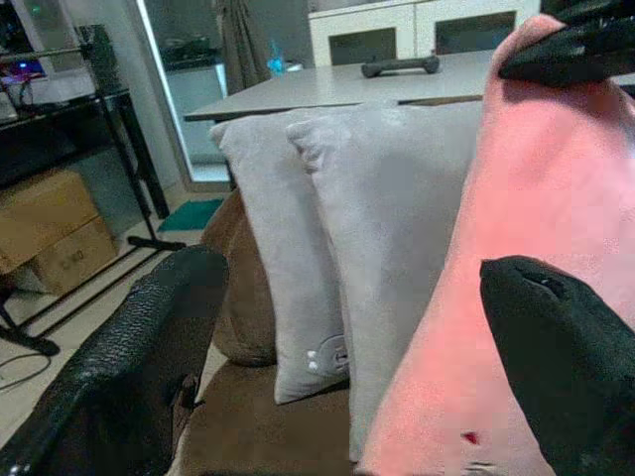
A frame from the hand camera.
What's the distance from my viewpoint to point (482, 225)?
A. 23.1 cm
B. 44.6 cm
A. 23.1 cm
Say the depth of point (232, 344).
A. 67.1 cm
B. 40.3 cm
A. 67.1 cm
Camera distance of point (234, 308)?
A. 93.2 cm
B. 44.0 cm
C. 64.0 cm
C. 64.0 cm
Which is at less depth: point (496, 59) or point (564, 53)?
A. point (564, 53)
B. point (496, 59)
A. point (564, 53)
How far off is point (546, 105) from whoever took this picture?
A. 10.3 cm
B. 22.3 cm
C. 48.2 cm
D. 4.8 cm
B. 22.3 cm
